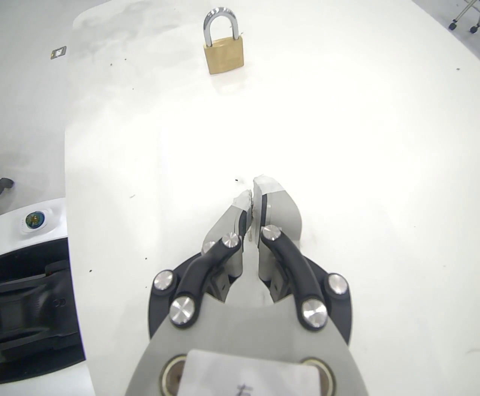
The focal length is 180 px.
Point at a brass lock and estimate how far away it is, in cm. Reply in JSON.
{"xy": [223, 52], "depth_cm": 20.2}
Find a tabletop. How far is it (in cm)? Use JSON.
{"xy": [337, 132], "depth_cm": 18.6}
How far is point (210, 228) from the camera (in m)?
0.153
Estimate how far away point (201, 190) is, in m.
0.166
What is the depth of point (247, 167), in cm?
17.2
